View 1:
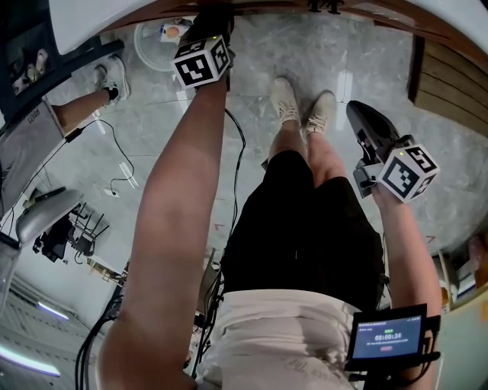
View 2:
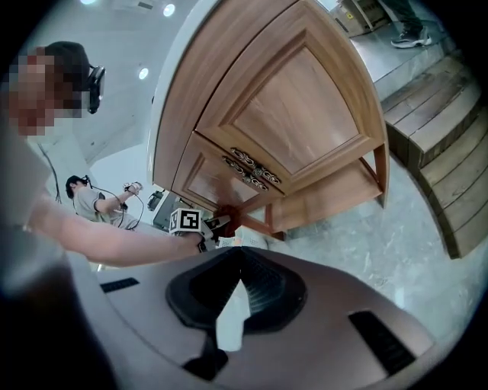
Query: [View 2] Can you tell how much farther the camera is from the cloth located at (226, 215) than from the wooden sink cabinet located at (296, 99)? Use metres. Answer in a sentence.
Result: I'd say 0.250 m.
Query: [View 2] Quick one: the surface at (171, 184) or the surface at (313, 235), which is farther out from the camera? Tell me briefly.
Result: Probably the surface at (313, 235).
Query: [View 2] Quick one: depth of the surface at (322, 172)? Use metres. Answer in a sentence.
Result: I'd say 0.209 m.
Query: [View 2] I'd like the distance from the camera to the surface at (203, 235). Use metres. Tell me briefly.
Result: About 0.297 m.
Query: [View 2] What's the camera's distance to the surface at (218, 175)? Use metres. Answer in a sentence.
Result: I'd estimate 0.286 m.
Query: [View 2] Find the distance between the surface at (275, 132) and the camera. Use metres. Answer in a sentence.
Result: I'd say 0.181 m.
